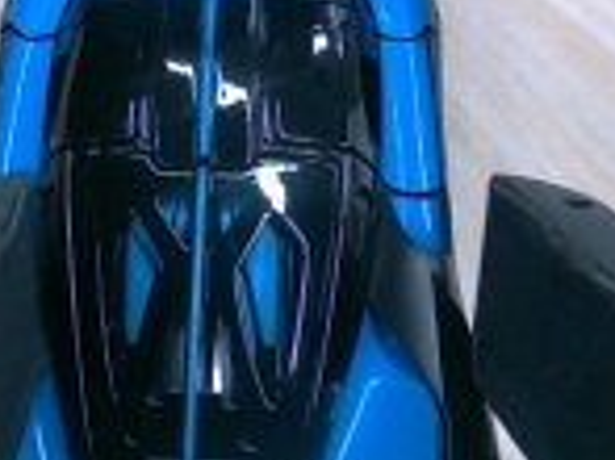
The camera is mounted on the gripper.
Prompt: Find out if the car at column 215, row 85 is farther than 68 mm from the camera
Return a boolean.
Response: true

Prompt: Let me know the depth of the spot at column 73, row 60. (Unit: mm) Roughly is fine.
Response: 101 mm

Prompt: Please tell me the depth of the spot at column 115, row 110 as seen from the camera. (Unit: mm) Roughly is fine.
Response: 95 mm

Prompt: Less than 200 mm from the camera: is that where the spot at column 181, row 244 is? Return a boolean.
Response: true

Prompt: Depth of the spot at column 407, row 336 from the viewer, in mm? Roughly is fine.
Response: 90 mm

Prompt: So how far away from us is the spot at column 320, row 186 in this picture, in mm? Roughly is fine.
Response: 93 mm

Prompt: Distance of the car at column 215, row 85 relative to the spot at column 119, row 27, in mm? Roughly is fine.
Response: 14 mm

